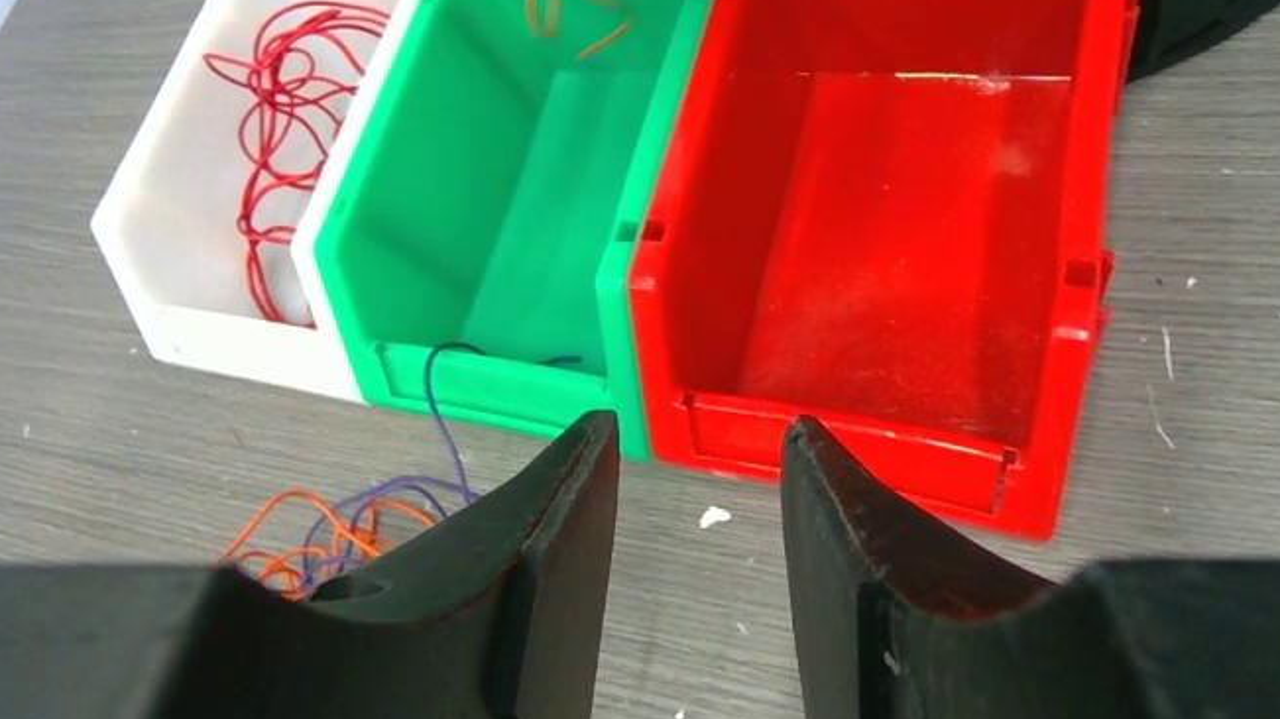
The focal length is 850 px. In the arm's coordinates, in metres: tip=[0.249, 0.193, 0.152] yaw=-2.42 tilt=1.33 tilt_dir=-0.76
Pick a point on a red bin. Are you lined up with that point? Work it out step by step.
Red bin: at (891, 224)
Going straight down, the gripper lands at: (850, 563)
Gap right in the image ≈ 0.024 m
Gap up in the image ≈ 0.117 m
Image right, in the arm's axes = (cos(yaw), sin(yaw)) = (cos(-2.42), sin(-2.42)) = (-0.751, -0.661)
Image up, in the arm's axes = (-sin(yaw), cos(yaw)) = (0.661, -0.751)
Move = gap right · image right + gap up · image up = 0.024 · (-0.751, -0.661) + 0.117 · (0.661, -0.751) = (0.059, -0.104) m
New position = tip + move = (0.249, 0.193) + (0.059, -0.104) = (0.308, 0.089) m
Length of the move = √(0.059² + (-0.104)²) = 0.120 m
Lined up (within 0.02 m)? 0.120 ≥ 0.02, so no
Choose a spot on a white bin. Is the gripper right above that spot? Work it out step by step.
White bin: at (223, 340)
Going straight down, the gripper lands at: (850, 563)
Gap right in the image ≈ -0.236 m
Gap up in the image ≈ 0.092 m
Image right, in the arm's axes = (cos(yaw), sin(yaw)) = (cos(-2.42), sin(-2.42)) = (-0.751, -0.661)
Image up, in the arm's axes = (-sin(yaw), cos(yaw)) = (0.661, -0.751)
Move = gap right · image right + gap up · image up = -0.236 · (-0.751, -0.661) + 0.092 · (0.661, -0.751) = (0.238, 0.087) m
New position = tip + move = (0.249, 0.193) + (0.238, 0.087) = (0.487, 0.280) m
Length of the move = √(0.238² + 0.087²) = 0.253 m
Lined up (within 0.02 m)? 0.253 ≥ 0.02, so no
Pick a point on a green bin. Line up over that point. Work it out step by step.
Green bin: at (537, 203)
Going straight down, the gripper lands at: (850, 563)
Gap right in the image ≈ -0.122 m
Gap up in the image ≈ 0.155 m
Image right, in the arm's axes = (cos(yaw), sin(yaw)) = (cos(-2.42), sin(-2.42)) = (-0.751, -0.661)
Image up, in the arm's axes = (-sin(yaw), cos(yaw)) = (0.661, -0.751)
Move = gap right · image right + gap up · image up = -0.122 · (-0.751, -0.661) + 0.155 · (0.661, -0.751) = (0.194, -0.036) m
New position = tip + move = (0.249, 0.193) + (0.194, -0.036) = (0.443, 0.157) m
Length of the move = √(0.194² + (-0.036)²) = 0.197 m
Lined up to begin with (within 0.02 m)? 0.197 ≥ 0.02, so no
